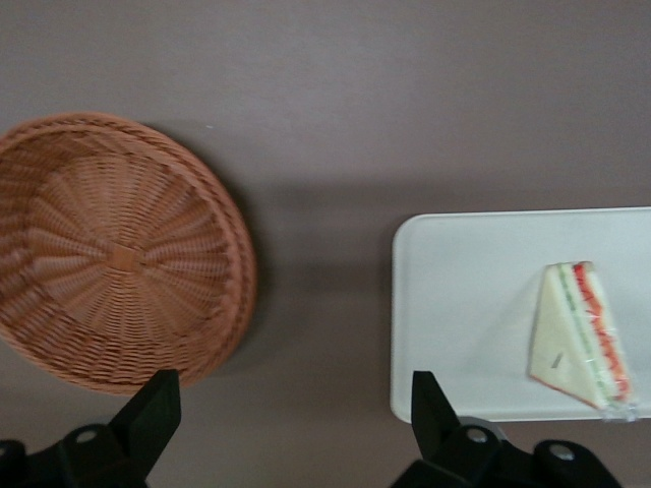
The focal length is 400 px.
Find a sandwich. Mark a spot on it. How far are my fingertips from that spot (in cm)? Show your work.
Where the fingertips would meet: pixel (299, 375), depth ≈ 16.3 cm
Sandwich: pixel (580, 337), depth ≈ 38.6 cm
Forward = object depth - fingertip depth = 38.6 - 16.3 = 22.3 cm
Right of the fingertips ≈ 26.0 cm
Down from the fingertips ≈ 3.4 cm
Straight-line distance = √(forward² + right² + down²) = √(22.3² + 26.0² + 3.4²) = 34.4 cm
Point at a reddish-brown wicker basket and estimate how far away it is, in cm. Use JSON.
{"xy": [123, 255], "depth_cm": 42.1}
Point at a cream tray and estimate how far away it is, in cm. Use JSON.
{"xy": [458, 306], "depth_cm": 44.7}
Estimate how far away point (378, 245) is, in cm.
42.8
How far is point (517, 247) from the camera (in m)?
0.426
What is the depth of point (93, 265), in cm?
42.7
